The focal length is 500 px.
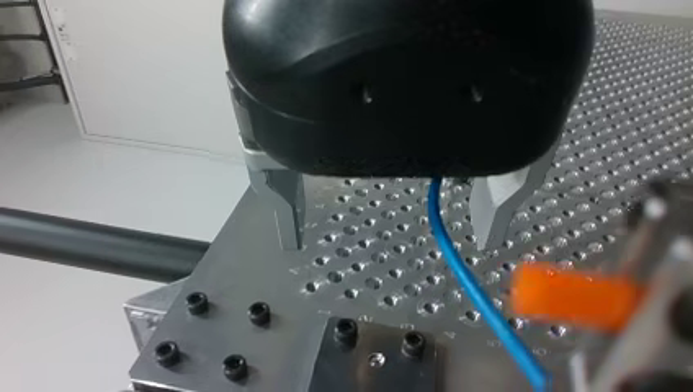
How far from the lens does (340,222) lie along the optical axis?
0.296 metres

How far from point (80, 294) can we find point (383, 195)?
1105mm

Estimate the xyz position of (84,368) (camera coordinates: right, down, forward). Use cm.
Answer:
(-55.7, 32.7, 103.7)

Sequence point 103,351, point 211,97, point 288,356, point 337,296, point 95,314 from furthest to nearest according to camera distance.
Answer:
point 211,97
point 95,314
point 103,351
point 337,296
point 288,356

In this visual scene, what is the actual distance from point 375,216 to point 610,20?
578 millimetres

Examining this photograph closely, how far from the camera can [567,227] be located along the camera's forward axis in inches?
11.96

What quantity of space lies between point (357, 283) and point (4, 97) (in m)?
2.095

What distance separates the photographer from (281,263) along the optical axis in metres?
0.266

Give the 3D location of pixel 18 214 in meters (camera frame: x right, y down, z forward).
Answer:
(-0.217, 0.002, 0.324)

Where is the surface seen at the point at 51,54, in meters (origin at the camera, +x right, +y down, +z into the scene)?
(-1.047, -0.547, 1.734)

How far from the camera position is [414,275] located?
26.4 centimetres

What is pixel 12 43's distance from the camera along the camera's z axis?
1.733 m

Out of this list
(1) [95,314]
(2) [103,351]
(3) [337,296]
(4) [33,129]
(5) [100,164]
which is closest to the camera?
(3) [337,296]

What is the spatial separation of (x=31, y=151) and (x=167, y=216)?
23.72 inches

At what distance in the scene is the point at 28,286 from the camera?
1.193m

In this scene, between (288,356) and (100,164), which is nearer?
(288,356)

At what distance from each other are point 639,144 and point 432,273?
24.4 cm

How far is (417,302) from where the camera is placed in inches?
9.76

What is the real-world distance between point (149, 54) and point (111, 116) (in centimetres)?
28.9

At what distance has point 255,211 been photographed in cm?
30.0

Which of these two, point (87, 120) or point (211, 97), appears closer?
point (211, 97)

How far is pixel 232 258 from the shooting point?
26.6 cm

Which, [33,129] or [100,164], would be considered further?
[33,129]
